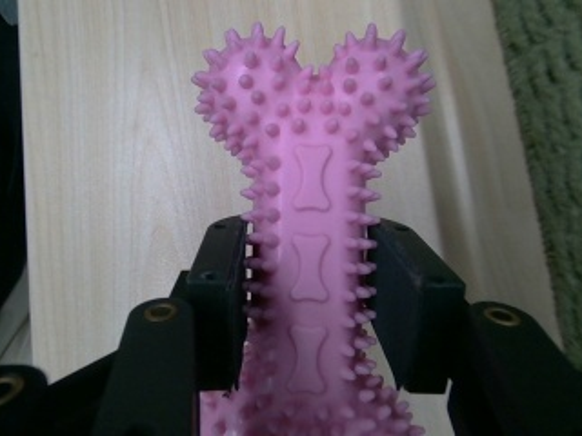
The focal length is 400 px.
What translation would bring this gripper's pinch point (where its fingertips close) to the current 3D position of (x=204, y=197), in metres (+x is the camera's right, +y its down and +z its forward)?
(-0.044, -0.017, 0.076)

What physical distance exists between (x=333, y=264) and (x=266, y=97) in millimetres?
35

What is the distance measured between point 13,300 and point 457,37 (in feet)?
1.055

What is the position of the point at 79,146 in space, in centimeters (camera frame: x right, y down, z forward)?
(-10.8, -3.7, 19.4)

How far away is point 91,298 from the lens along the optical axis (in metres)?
0.183

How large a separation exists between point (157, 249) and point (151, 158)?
0.149ft

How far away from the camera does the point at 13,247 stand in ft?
0.855

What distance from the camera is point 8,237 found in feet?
0.841

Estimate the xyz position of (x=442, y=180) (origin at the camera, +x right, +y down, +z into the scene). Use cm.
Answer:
(6.9, -1.7, 18.6)

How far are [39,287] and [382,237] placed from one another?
17.6cm

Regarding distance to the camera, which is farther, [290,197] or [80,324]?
[80,324]

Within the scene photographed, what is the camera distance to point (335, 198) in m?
0.077

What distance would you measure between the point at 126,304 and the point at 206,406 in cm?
12.2

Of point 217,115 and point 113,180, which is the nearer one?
point 217,115

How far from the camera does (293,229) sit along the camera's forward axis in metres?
0.076

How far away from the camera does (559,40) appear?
153mm

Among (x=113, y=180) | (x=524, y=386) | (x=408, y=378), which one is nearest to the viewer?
(x=524, y=386)

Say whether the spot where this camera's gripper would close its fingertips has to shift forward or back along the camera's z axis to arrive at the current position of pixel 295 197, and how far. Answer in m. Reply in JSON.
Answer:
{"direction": "back", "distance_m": 0.037}

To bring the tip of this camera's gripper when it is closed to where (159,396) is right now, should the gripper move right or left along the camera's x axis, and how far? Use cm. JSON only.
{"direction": "left", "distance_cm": 1.8}

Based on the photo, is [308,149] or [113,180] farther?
[113,180]

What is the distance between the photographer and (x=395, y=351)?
0.254ft

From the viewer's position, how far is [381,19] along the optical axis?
0.198 m

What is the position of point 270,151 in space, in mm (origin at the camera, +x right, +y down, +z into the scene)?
(-4, -13, 78)

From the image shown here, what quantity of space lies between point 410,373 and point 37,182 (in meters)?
0.198

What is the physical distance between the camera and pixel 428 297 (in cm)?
6.8

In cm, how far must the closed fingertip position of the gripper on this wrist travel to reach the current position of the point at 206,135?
10.3

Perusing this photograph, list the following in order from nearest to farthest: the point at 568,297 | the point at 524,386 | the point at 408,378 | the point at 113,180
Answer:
the point at 524,386 < the point at 408,378 < the point at 568,297 < the point at 113,180
